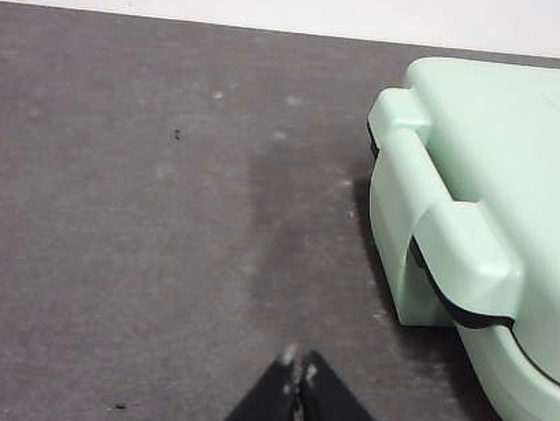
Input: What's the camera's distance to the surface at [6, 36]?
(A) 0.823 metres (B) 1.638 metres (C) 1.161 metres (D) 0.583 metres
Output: D
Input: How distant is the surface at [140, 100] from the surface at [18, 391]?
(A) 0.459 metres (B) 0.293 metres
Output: B
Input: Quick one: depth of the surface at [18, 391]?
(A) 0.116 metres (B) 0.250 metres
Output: B
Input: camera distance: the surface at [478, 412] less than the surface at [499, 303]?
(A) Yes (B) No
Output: B
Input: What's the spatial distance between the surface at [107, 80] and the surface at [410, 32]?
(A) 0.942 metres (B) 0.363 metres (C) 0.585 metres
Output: B
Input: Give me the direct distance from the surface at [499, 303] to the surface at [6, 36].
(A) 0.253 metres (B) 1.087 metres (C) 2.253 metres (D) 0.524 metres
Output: D
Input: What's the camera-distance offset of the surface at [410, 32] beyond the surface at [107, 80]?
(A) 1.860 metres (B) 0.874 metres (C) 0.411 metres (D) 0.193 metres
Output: D
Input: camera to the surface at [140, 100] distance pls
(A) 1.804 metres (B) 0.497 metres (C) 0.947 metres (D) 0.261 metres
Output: B
